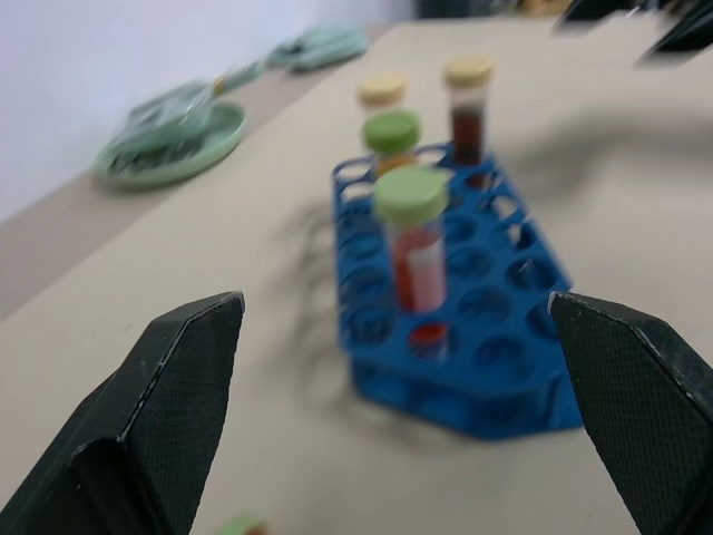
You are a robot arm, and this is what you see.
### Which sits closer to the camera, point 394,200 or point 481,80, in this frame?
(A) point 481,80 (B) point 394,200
B

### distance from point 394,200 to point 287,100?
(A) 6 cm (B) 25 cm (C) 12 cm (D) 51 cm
D

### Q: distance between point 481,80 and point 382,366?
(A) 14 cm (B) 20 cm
B

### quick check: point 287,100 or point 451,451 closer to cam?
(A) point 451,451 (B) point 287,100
A

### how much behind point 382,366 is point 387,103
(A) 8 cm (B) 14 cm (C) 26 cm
A

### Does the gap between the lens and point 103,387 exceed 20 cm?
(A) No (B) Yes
A

